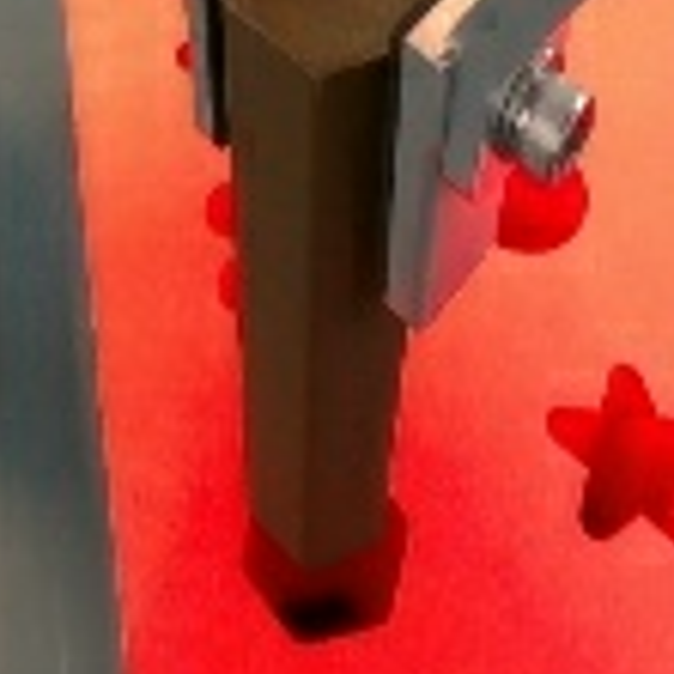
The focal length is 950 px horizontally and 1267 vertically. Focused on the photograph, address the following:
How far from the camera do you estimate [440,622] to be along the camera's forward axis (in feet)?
0.63

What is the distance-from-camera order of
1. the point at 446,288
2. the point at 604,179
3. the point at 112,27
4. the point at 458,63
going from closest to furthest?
the point at 458,63 < the point at 446,288 < the point at 604,179 < the point at 112,27

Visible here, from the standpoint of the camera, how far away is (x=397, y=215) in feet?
0.43

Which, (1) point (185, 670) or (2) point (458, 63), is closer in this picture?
(2) point (458, 63)

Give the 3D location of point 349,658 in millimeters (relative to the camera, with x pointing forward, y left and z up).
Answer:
(187, -2, -48)

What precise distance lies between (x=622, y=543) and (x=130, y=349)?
4.51 inches

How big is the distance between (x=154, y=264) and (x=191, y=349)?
23mm

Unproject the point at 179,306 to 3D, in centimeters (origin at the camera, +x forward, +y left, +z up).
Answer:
(22.8, 3.8, 0.5)

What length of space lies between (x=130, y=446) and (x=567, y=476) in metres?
0.10

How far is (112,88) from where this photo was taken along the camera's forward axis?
266 millimetres

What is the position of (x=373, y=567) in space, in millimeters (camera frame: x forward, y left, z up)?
(224, -8, -41)

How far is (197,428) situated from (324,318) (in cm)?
7.4

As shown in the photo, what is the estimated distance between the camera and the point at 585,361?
225mm

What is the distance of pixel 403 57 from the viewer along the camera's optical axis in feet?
0.38

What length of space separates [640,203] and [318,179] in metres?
0.15

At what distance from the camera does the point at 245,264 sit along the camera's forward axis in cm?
15.1

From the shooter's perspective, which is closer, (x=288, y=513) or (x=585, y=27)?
(x=288, y=513)

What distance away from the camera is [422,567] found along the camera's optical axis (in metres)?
0.20

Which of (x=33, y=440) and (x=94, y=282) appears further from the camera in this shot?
(x=33, y=440)

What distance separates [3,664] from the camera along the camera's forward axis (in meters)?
0.23

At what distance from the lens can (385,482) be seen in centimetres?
18.7

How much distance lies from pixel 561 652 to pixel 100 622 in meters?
0.12

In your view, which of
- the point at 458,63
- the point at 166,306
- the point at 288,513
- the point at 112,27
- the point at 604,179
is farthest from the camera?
the point at 112,27
